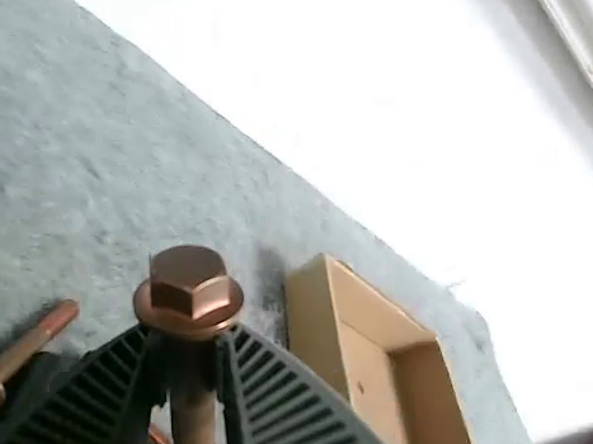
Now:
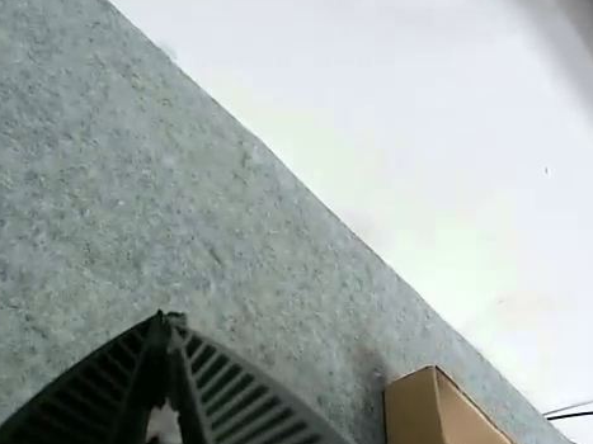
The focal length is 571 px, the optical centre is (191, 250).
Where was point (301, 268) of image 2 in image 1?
[190, 175]
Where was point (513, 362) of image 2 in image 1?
[411, 242]
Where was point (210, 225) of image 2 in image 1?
[85, 140]
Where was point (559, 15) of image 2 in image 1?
out of view
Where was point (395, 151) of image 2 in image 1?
[277, 45]
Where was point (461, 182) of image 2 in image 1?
[344, 71]
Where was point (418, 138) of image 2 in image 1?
[298, 30]
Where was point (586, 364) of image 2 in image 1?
[477, 236]
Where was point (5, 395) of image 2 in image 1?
out of view
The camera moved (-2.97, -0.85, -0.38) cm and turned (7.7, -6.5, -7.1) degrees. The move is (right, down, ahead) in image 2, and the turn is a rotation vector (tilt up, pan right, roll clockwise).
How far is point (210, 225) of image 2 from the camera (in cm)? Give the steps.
Same point in image 1: (85, 140)
Lens distortion: small
Without the rotation = (85, 140) rotated by (-7.7, 6.5, 7.1) degrees = (161, 211)
Parallax in x = 161 - 210 = -49 px
Pixels from centre = 161 - 191 = -30 px
Depth = (focal length * move right - pixels from centre * move ahead) / parallax = (571 * (-2.97) - (-30) * (-0.38)) / (-49) = (-1695.87 - 11.4) / (-49) = -1707.27 / (-49) = 34.8 cm
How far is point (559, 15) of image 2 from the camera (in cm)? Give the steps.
Same point in image 1: out of view, so can't triangulate
Depth ~ 39.6 cm
